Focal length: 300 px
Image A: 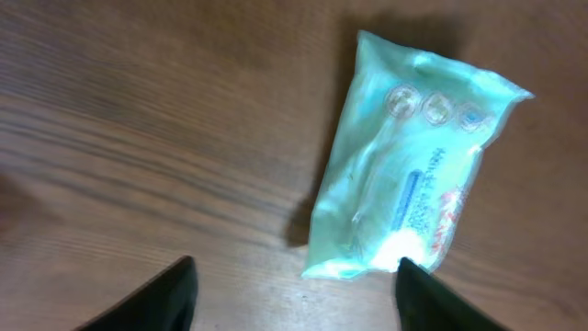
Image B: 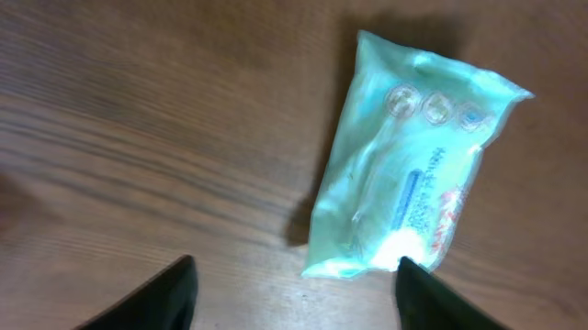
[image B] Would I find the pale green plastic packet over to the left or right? right
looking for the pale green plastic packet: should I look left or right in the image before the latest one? right
